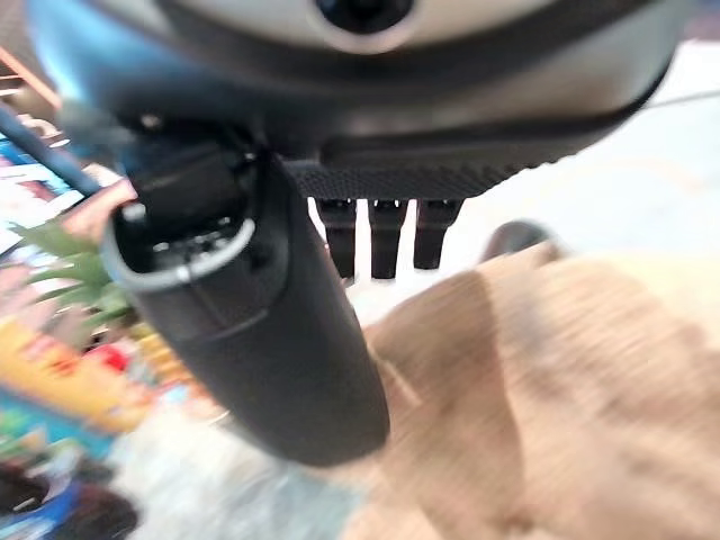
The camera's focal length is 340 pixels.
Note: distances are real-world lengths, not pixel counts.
### distance from pixel (599,138) to pixel (628,101)?
around 0.6 cm

### Is it pixel (628,101) or pixel (641,393) that's farther from the camera?
pixel (641,393)

### I want to know how far pixel (594,438) is from the camera.
around 9.4 cm

